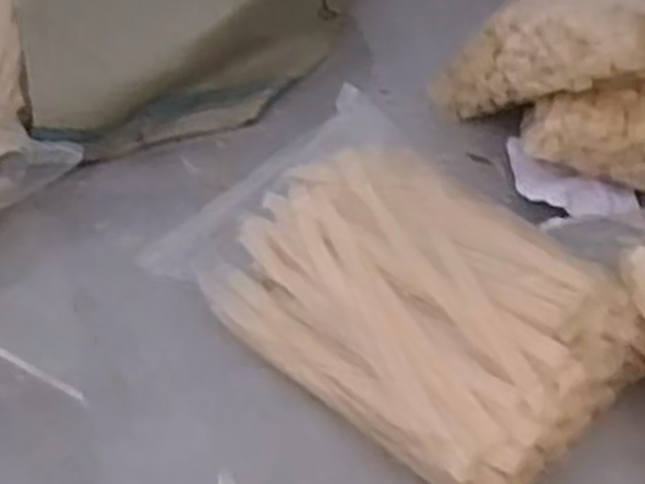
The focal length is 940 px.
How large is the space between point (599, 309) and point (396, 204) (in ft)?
0.643

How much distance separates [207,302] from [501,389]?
278 mm

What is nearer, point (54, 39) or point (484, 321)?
point (484, 321)

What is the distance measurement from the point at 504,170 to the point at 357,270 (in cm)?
30.0

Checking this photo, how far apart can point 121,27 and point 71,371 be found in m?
0.385

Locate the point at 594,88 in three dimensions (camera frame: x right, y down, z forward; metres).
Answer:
(0.285, -0.162, 1.016)

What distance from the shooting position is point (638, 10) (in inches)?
39.02

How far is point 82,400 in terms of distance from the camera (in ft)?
2.656

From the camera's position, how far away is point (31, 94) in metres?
0.945

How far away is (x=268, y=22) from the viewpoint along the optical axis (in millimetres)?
1082

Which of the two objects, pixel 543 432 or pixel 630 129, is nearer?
pixel 543 432

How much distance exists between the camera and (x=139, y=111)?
40.10 inches

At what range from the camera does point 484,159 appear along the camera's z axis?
1085 mm

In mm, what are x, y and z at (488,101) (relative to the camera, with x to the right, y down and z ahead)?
(186, -158, 1077)

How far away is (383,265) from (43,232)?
1.171ft

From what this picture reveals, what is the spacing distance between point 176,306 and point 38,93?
275 millimetres

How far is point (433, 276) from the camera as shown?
32.09 inches

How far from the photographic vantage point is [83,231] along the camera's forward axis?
0.946 meters

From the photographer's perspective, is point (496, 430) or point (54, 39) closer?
point (496, 430)

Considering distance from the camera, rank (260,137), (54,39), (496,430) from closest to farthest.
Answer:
(496,430)
(54,39)
(260,137)

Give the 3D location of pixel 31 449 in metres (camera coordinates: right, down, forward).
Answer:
(-0.247, 0.176, 0.779)

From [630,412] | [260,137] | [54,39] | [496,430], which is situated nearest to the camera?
[496,430]

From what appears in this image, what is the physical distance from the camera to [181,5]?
1012 millimetres
